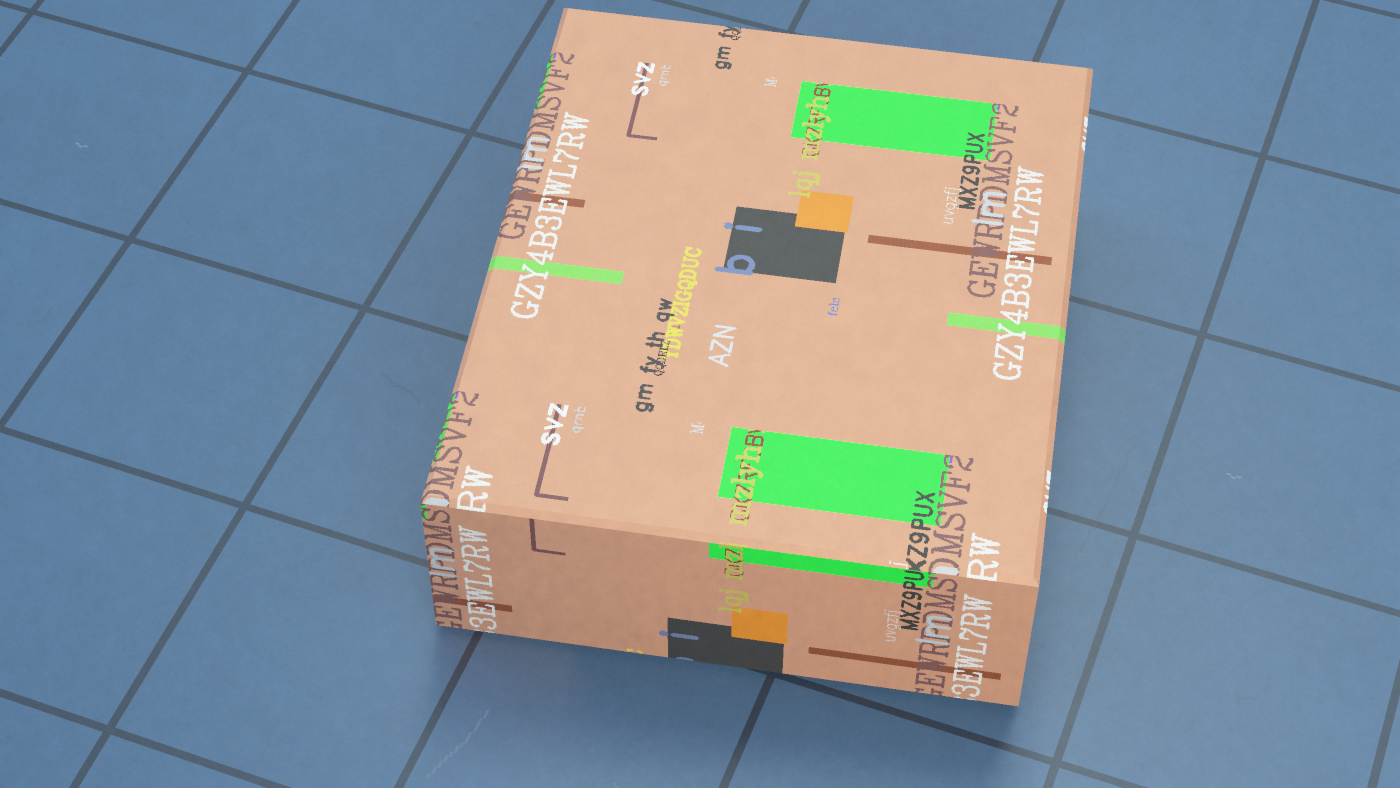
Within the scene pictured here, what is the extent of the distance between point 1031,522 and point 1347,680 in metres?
0.05

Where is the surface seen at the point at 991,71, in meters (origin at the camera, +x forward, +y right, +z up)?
(0.365, 0.040, 0.044)

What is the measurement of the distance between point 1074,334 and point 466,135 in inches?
3.71

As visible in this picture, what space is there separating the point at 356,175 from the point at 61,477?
0.214 feet

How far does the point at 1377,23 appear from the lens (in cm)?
41.0

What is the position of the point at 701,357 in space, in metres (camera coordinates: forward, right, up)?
(0.332, 0.000, 0.005)

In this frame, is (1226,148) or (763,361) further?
(1226,148)

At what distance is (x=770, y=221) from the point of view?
347mm

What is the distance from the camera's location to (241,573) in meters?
0.34

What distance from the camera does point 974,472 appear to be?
1.054 ft

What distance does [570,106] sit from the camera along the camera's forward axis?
360 mm

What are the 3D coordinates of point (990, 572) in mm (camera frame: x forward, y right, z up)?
(312, 34, -21)

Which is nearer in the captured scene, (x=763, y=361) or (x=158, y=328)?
(x=763, y=361)

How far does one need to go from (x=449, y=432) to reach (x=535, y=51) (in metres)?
0.10

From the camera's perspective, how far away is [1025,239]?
0.34 m

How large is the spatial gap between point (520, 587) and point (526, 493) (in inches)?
0.62

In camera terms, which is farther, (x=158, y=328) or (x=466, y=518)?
(x=158, y=328)

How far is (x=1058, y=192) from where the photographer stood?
350mm

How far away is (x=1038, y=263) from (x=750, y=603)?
0.06 m

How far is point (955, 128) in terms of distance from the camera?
1.174 feet

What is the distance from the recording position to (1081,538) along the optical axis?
0.35 metres
